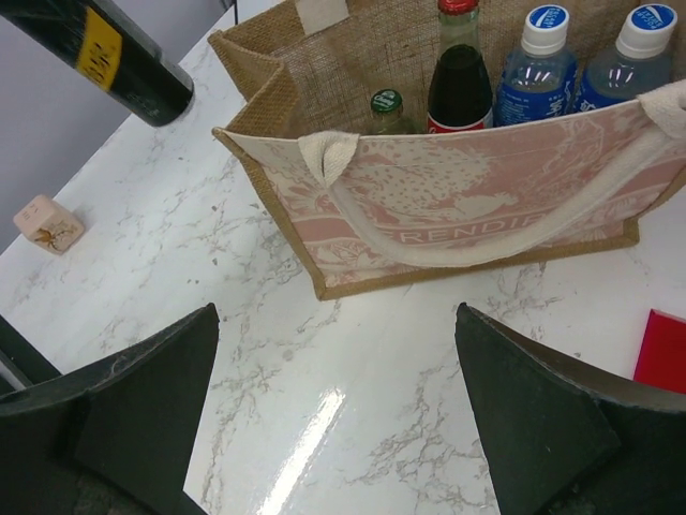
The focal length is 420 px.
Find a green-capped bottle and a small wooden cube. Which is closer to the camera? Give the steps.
Green-capped bottle: pixel (389, 120), depth ≈ 36.4 cm
Small wooden cube: pixel (46, 224), depth ≈ 57.2 cm
Comparison: 36.4 < 57.2
Closer: green-capped bottle
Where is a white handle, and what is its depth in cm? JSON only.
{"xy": [327, 150], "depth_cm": 24.3}
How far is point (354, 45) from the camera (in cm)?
35.0
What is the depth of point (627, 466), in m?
0.06
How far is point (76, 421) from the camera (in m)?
0.07
